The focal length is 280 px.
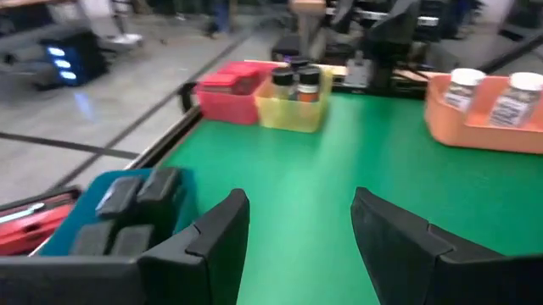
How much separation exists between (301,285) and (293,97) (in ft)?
1.081

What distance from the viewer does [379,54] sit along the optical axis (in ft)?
1.949

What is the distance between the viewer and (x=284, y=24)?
4362 mm

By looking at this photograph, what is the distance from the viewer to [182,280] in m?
0.046

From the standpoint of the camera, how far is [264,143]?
504 millimetres

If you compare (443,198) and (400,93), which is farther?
(400,93)

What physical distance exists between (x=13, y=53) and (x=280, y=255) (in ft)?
12.347

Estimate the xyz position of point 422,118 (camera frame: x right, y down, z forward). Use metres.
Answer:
(0.297, -0.074, 0.548)

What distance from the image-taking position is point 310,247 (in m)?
0.328

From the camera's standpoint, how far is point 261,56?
3.422 metres

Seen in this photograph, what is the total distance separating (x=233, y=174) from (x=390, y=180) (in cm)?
24.1

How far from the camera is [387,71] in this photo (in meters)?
0.607

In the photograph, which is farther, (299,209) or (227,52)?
(227,52)

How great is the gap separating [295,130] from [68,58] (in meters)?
3.179

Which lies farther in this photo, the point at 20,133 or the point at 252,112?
the point at 20,133

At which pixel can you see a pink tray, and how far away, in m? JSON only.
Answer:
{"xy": [229, 103], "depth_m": 0.534}

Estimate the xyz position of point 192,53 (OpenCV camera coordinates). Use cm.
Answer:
(-109.1, -135.1, 364.2)

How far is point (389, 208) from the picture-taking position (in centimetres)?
8.4
